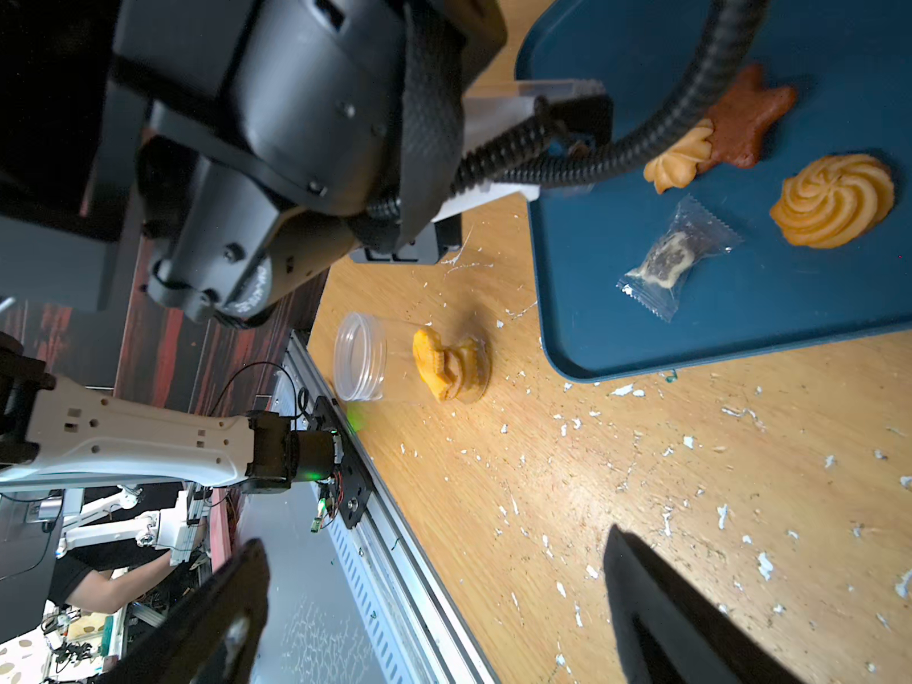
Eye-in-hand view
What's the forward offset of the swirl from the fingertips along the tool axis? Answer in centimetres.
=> 12.4
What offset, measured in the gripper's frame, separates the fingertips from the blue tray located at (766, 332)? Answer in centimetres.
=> right 17.2, up 0.2, forward 11.8
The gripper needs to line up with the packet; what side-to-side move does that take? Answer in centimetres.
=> right 13.7
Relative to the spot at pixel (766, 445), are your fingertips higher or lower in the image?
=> lower
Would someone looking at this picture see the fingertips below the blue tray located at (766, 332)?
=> yes
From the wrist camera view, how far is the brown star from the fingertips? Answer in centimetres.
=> 25.7
